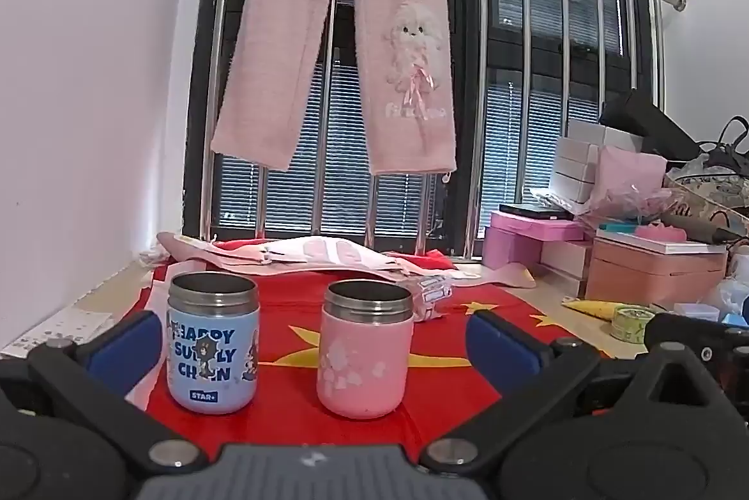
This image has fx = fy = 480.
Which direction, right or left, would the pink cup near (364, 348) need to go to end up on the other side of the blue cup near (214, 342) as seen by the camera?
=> left
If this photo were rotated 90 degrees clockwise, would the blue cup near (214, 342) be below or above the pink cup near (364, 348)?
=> above
